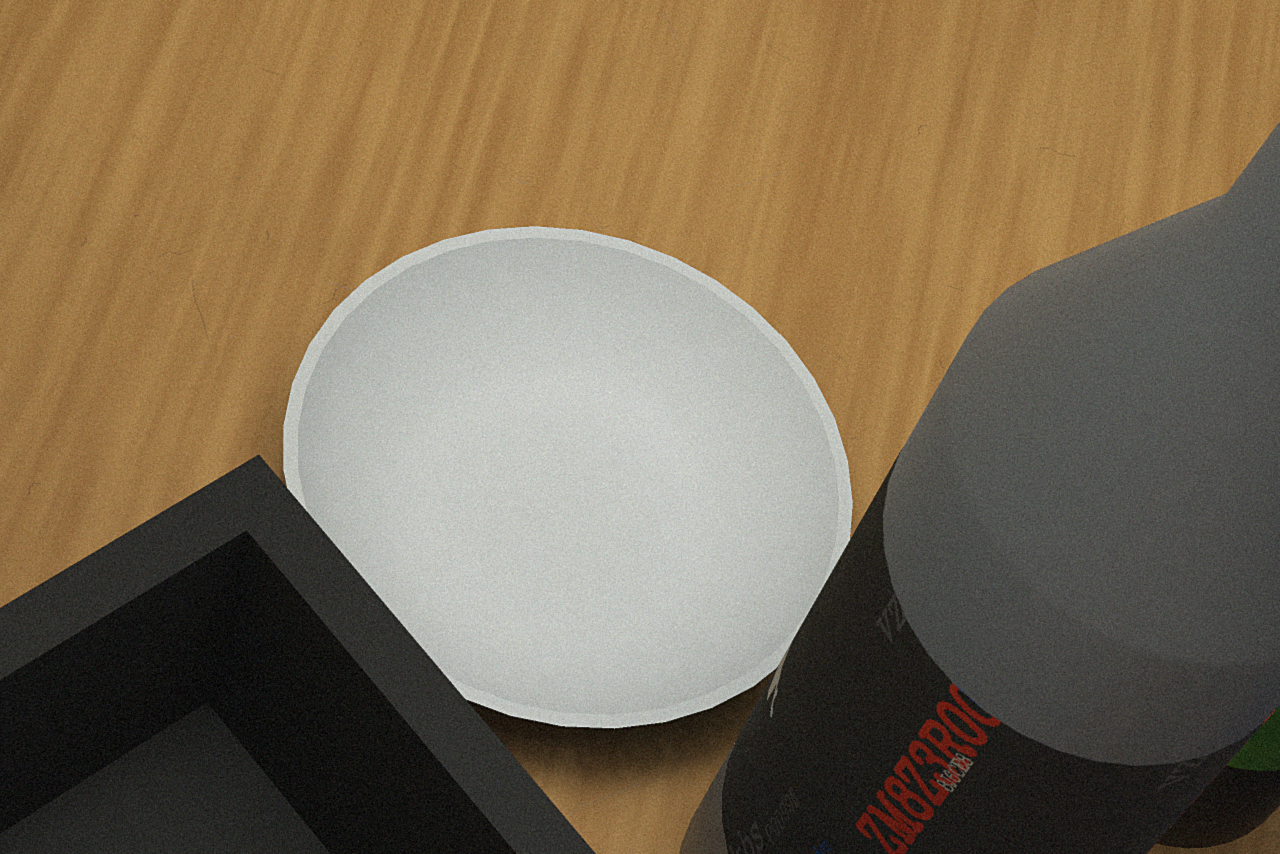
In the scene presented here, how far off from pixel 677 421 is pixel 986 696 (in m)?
0.203

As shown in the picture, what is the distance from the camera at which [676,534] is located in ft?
2.185

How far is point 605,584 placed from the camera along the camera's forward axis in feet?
2.150

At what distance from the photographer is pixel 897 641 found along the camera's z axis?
49.9cm

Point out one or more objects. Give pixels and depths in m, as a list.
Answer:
- bowl (572,472): 0.668 m

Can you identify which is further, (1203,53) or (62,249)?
(1203,53)

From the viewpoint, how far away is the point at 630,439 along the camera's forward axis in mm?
676

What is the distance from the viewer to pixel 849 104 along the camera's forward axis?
747mm

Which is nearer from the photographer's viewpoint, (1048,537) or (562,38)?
(1048,537)

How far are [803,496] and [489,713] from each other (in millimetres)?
84

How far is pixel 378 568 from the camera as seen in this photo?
0.639m

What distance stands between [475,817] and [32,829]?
10.5cm

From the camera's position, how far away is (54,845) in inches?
23.52

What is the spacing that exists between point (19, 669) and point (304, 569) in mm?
56

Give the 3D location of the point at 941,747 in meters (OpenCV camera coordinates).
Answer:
(0.050, 0.053, 0.503)

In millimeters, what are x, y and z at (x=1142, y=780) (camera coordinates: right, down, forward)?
(82, 58, 495)

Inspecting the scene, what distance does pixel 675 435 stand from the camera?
2.222 feet

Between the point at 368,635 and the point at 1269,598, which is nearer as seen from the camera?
the point at 1269,598
